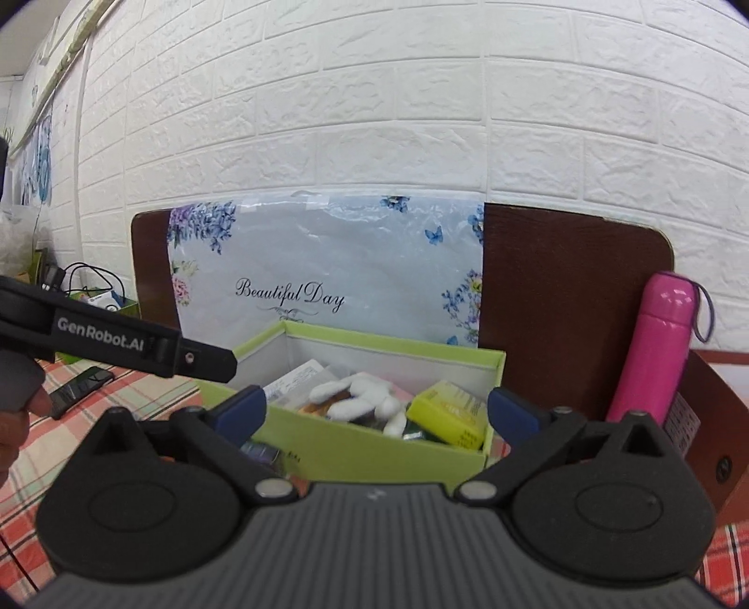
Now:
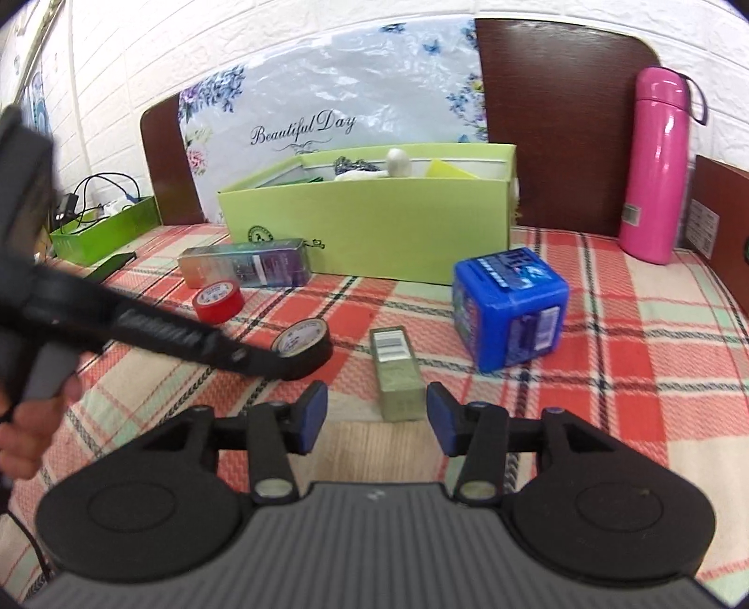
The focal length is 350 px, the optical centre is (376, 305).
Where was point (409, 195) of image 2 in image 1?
[387, 449]
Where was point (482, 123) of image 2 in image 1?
[475, 325]
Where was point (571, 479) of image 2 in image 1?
on the gripper
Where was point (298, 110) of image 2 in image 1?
[286, 274]
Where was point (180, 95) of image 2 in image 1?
[171, 213]
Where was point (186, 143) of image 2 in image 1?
[172, 269]
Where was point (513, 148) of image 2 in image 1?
[503, 356]
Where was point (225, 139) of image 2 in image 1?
[211, 280]
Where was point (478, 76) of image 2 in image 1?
[478, 274]
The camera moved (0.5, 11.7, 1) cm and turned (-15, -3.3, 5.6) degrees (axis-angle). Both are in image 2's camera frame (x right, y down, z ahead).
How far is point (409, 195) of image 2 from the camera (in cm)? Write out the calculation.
Same point in image 1: (387, 449)
Lens distortion: too large to triangulate
Estimated depth ≈ 24.4 cm
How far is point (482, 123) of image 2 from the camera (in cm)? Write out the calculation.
Same point in image 1: (475, 325)
Lens distortion: too large to triangulate
Estimated depth ≈ 33.3 cm
